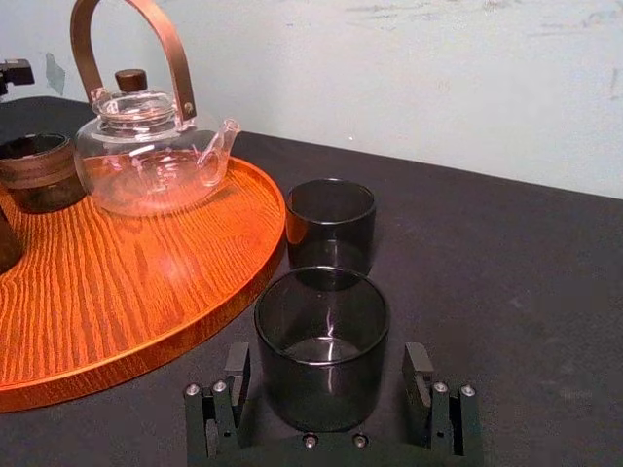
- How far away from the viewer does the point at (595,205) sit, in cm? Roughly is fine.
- 37 cm.
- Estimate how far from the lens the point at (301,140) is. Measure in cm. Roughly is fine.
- 54 cm.
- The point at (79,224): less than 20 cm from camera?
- No.
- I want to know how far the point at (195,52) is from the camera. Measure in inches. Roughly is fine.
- 22 in.
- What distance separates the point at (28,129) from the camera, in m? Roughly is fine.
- 0.61 m.
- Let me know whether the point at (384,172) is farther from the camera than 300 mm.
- Yes.
